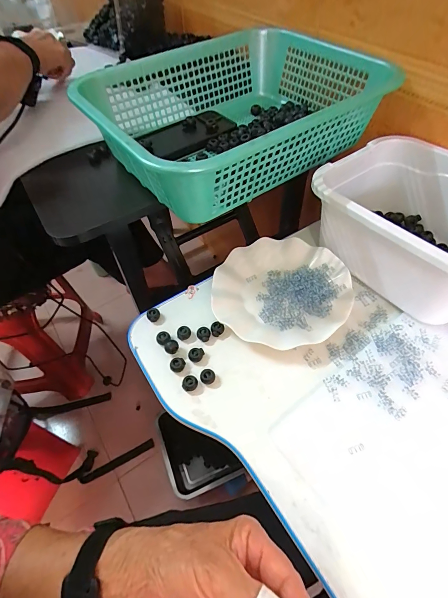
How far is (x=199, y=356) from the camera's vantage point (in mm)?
405

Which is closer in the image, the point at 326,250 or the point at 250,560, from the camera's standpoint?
the point at 250,560

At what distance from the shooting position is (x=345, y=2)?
490 mm

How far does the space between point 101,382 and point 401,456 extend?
93.9 centimetres

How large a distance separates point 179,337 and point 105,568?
0.23 metres

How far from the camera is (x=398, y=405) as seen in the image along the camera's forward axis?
353 mm

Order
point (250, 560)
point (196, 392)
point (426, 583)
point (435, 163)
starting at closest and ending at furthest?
point (250, 560), point (426, 583), point (196, 392), point (435, 163)

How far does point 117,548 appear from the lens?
251mm

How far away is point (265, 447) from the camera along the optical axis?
0.34 meters

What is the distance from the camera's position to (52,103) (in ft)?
2.10

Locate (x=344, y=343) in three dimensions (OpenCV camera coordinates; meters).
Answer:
(0.153, 0.056, 0.411)

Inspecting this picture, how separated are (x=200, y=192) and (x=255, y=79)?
38.8 cm

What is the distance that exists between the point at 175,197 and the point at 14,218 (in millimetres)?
477

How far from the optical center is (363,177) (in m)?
0.50

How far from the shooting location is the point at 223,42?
1.795ft

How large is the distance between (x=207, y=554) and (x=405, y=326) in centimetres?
34.0

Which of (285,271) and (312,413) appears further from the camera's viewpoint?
(285,271)

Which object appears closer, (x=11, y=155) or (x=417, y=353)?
(x=417, y=353)

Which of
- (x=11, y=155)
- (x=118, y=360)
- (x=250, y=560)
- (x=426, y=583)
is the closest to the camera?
(x=250, y=560)

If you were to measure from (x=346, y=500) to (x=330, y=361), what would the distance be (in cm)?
14.7

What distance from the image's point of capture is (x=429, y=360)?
38.3 centimetres

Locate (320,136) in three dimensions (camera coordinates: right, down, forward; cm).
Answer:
(12.5, -20.9, 41.9)

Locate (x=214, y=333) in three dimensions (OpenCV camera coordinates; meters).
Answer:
(-0.013, 0.045, 0.424)
